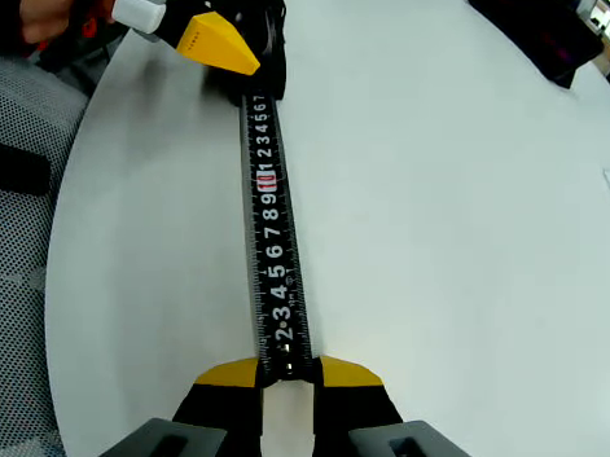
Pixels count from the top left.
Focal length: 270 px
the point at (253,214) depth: 13.2 cm.
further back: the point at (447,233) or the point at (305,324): The point at (447,233).
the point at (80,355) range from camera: 11.9 cm.
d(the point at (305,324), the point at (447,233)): 9.5 cm.
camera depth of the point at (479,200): 15.1 cm.
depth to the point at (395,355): 12.4 cm.
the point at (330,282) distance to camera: 13.7 cm.
